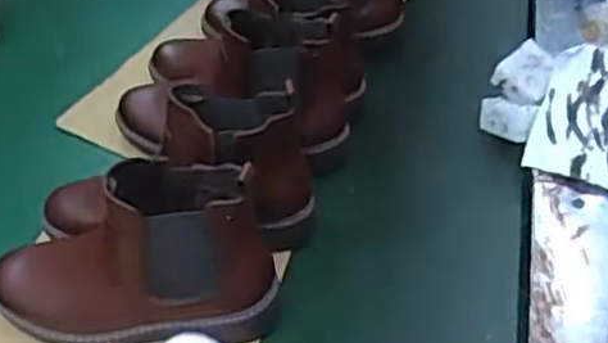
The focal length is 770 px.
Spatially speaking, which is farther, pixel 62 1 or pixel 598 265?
pixel 62 1

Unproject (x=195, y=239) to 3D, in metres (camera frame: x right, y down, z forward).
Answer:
(-0.085, 0.053, 0.609)

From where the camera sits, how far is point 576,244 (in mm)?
698

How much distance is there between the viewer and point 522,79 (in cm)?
80.5

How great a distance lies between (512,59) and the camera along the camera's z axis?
0.812 meters

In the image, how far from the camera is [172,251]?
610mm

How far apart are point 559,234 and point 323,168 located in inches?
10.16

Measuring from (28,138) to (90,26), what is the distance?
1.116 ft

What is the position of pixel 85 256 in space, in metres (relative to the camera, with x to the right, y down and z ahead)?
(-0.194, 0.075, 0.694)

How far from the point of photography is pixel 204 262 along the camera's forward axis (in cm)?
62.4

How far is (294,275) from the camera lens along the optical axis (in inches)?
29.15

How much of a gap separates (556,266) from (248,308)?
272 millimetres

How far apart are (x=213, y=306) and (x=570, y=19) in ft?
1.888

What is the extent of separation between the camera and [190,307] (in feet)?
2.104

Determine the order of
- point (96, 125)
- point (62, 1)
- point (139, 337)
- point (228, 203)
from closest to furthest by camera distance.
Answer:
point (228, 203) < point (139, 337) < point (96, 125) < point (62, 1)

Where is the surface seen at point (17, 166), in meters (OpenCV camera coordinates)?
(-0.381, -0.007, 1.039)

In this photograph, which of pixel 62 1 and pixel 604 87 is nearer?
pixel 604 87

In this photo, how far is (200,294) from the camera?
25.19 inches

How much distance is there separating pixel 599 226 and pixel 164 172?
399 mm

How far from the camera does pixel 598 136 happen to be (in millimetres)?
756

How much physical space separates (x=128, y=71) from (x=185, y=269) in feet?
1.216

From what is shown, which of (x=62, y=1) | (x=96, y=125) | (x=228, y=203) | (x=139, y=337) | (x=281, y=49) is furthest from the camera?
(x=62, y=1)

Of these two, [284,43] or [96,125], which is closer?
[284,43]
